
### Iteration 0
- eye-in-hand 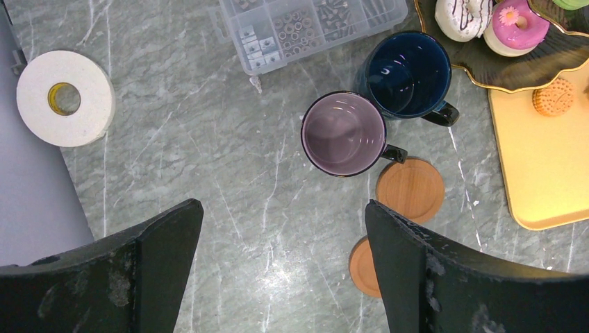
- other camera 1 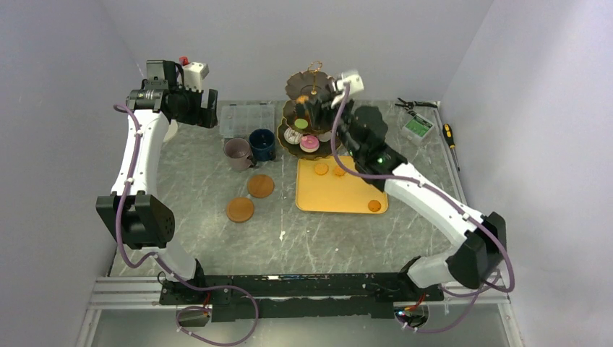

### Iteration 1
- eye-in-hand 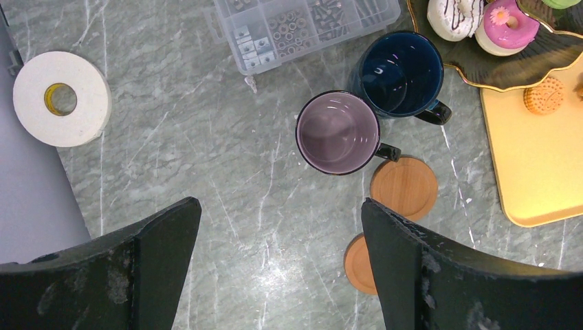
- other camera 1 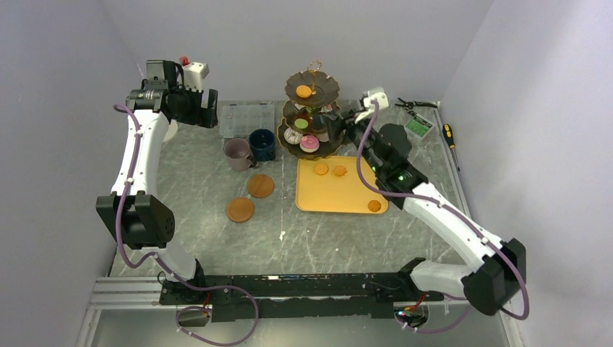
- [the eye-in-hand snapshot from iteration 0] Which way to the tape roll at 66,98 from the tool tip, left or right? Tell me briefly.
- The tape roll at 66,98 lies to the gripper's left.
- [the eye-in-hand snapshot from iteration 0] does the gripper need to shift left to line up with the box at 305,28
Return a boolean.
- False
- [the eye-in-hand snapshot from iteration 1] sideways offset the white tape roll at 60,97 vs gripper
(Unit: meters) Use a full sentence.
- Centering the tool tip on the white tape roll at 60,97 calls for a sideways translation of 0.298 meters to the left.
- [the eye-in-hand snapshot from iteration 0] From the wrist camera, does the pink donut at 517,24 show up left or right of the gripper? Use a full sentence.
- To center on the pink donut at 517,24, the arm must translate right.
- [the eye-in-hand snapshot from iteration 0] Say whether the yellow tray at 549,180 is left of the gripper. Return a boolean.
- False
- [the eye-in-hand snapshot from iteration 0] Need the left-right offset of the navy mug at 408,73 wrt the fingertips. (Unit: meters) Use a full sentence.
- The left/right gap between the gripper fingers and the navy mug at 408,73 measures 0.148 meters to the right.
